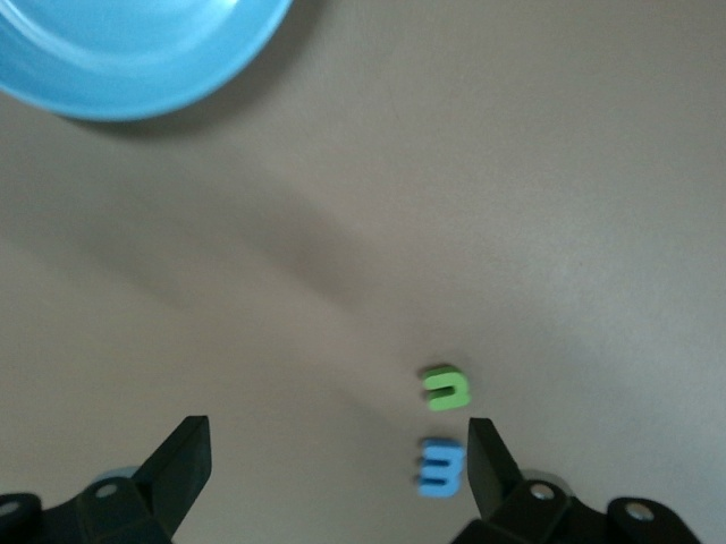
Query: Does point (488,281) lie beyond 10 cm of the camera? (Y/N)
Result: Y
Query: Is point (657,289) more than 10 cm from where the picture was taken? (Y/N)
Result: Y
Query: How far into the scene is point (321,288), counting from the camera, in centimetres?
Result: 24.5
